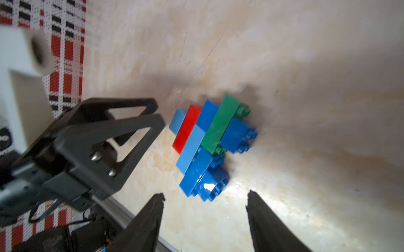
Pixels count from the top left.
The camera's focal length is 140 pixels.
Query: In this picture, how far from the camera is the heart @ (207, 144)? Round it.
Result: about 17 centimeters
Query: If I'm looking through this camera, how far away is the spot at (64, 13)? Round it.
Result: about 52 centimeters
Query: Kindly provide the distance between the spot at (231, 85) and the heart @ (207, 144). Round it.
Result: about 8 centimeters
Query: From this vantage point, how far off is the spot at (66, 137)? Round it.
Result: about 11 centimeters
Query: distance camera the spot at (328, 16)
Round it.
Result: about 13 centimeters
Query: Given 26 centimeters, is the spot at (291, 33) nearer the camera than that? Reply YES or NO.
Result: YES
